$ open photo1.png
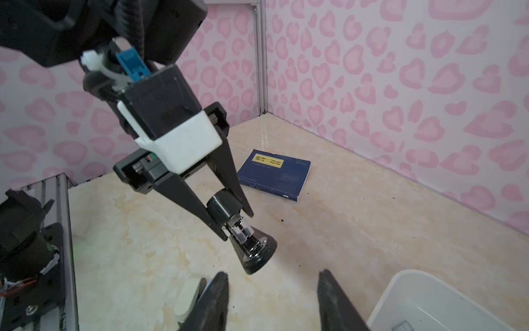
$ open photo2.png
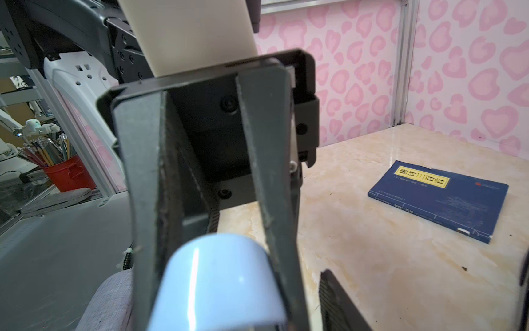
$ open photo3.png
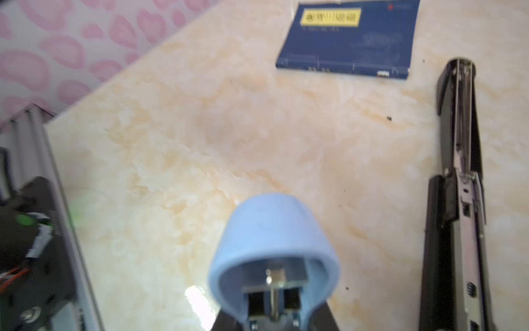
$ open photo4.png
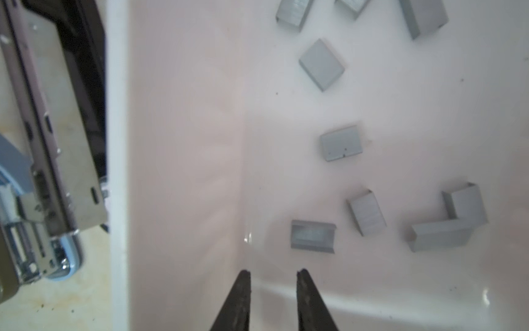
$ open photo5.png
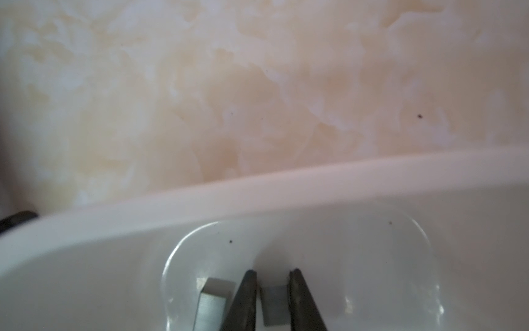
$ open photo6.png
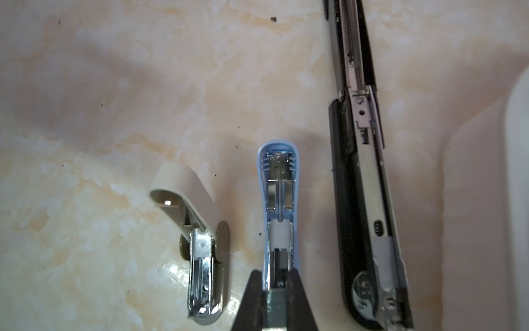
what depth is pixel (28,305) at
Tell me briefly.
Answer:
Estimated at 17.6 cm.
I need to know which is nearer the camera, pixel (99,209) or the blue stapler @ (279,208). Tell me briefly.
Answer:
The blue stapler @ (279,208) sits closer.
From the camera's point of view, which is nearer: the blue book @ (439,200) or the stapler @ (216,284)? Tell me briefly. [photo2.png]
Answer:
The stapler.
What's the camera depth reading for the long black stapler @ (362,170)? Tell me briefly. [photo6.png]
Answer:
The long black stapler @ (362,170) sits about 12.9 cm away.
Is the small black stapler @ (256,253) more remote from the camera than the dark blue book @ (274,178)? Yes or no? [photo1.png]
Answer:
No
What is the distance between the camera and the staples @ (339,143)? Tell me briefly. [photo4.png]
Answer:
Approximately 10.0 cm.
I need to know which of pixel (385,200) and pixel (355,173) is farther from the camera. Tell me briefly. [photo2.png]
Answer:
pixel (355,173)
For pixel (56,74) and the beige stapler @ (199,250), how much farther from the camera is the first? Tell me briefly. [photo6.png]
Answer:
By about 7.5 cm.
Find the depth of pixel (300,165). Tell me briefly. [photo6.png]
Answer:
Estimated at 16.5 cm.
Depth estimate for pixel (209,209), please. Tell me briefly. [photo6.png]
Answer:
It's about 12.8 cm away.
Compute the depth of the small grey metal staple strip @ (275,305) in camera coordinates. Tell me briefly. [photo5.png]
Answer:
9.8 cm, roughly.
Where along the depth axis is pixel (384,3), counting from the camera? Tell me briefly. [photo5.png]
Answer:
Looks like 9.1 cm.
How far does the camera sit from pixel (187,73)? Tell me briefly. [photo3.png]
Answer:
I'd say 37.5 cm.
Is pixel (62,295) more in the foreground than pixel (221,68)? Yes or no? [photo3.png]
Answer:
Yes
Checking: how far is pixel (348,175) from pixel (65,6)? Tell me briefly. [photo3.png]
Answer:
approx 57.0 cm
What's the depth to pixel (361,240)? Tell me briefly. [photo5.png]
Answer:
9.1 cm or so.
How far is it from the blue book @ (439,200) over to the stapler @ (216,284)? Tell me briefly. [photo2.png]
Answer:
Best guess: 46.7 cm.
